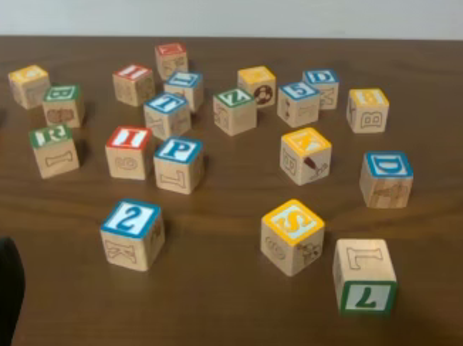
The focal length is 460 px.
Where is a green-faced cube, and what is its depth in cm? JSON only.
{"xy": [362, 265], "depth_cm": 25.9}
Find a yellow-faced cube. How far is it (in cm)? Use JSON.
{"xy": [290, 224], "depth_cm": 28.2}
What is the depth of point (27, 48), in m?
0.59
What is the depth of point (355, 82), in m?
0.50
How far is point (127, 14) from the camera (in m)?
0.60
